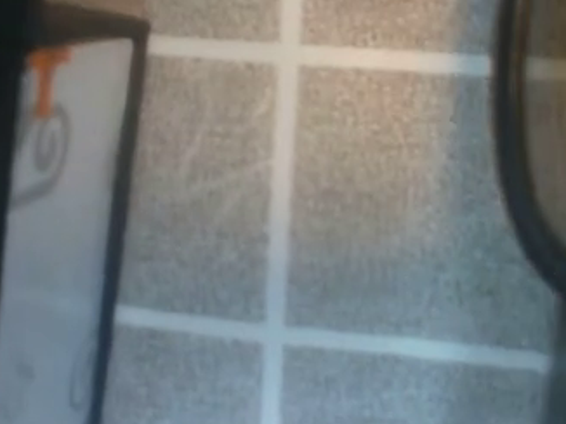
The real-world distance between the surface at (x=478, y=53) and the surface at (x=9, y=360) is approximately 7 centimetres.
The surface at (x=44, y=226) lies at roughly 13 centimetres from the camera.
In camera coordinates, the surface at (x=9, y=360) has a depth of 13 centimetres.
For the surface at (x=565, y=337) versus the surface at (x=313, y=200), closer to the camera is the surface at (x=565, y=337).
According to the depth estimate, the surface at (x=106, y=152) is 15 centimetres from the camera.
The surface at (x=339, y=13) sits 14 centimetres from the camera.
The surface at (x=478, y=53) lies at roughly 14 centimetres from the camera.
